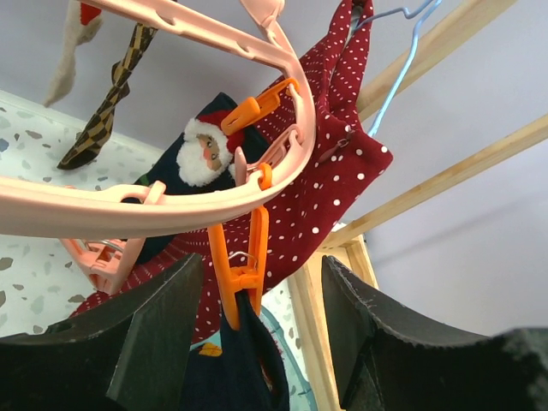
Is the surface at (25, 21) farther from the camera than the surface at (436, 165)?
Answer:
no
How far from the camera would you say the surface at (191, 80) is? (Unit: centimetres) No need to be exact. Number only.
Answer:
52
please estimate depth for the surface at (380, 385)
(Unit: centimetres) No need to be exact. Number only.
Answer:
7
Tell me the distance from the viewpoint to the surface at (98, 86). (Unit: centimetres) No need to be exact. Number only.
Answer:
51
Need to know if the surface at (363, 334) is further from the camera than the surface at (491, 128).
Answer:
no
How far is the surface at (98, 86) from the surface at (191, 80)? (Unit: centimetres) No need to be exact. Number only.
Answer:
14
